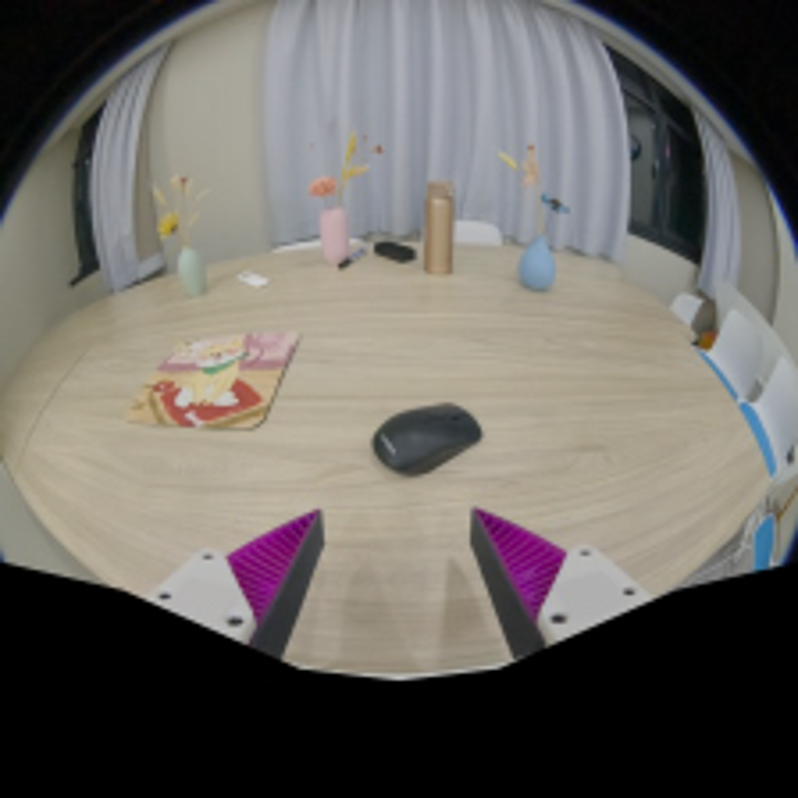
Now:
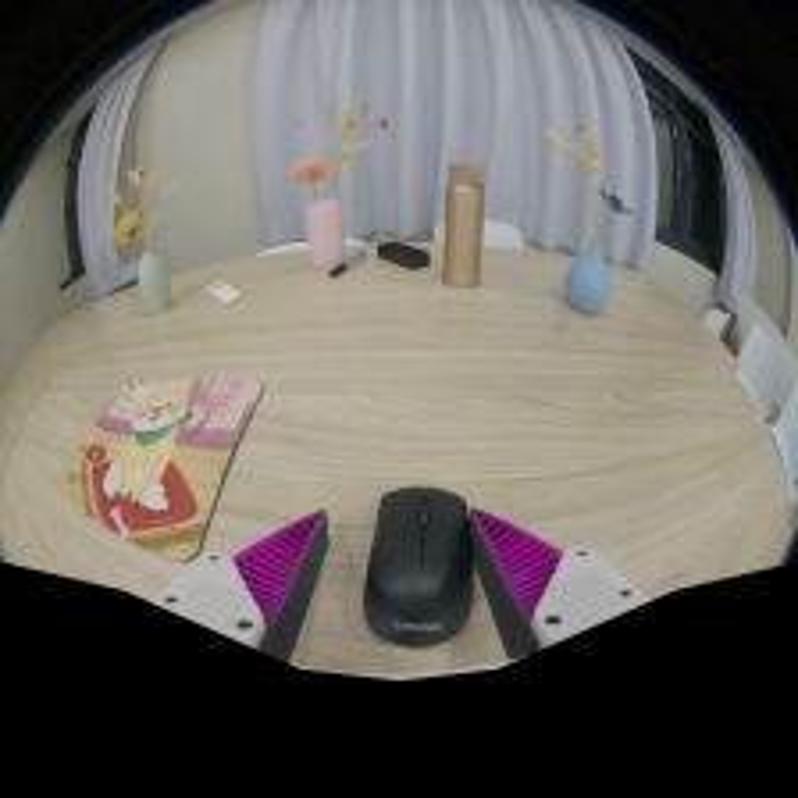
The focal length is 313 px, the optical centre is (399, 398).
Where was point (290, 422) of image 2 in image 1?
[321, 352]
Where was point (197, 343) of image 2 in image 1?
[241, 314]
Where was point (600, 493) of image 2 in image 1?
[521, 389]
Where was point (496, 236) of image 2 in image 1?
[476, 234]
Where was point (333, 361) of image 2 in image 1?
[346, 320]
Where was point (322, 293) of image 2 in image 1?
[333, 280]
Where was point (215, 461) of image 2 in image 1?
[272, 374]
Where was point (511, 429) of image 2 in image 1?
[461, 354]
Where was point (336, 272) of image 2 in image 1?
[343, 265]
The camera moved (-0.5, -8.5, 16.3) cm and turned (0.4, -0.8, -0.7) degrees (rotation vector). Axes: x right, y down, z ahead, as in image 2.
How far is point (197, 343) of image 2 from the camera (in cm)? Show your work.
Match in image 1: (241, 314)
Lens distortion: too large to triangulate
Depth ≈ 38.1 cm
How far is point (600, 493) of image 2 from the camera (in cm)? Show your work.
Match in image 1: (521, 389)
Lens distortion: too large to triangulate
Depth ≈ 20.7 cm
